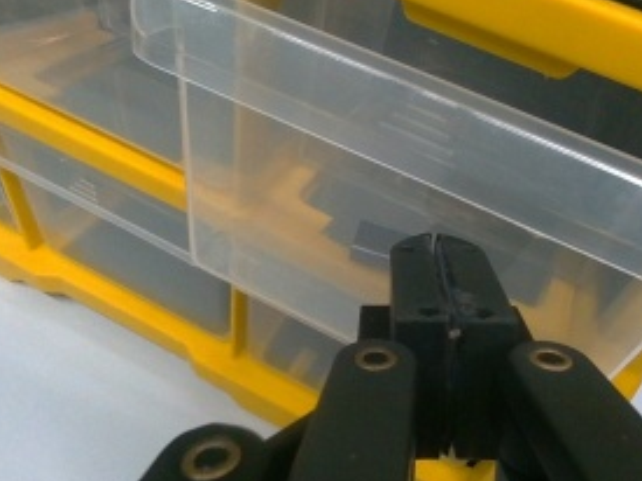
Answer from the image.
Q1. Estimate depth: the point at (10, 430). Report lengths in meters. Roughly is fine.
A1. Approximately 0.23 meters

Q2. Estimate depth: the point at (173, 246). Report lengths in meters. Roughly is fine.
A2. Approximately 0.19 meters

Q3. Estimate depth: the point at (246, 45). Report lengths in meters. Roughly is fine.
A3. Approximately 0.11 meters

Q4. Estimate depth: the point at (540, 407). Report lengths in meters. Roughly is fine.
A4. Approximately 0.06 meters

Q5. Estimate depth: the point at (227, 365). Report lengths in meters. Roughly is fine.
A5. Approximately 0.24 meters

Q6. Estimate depth: the point at (24, 232). Report lengths in meters. Roughly is fine.
A6. Approximately 0.26 meters

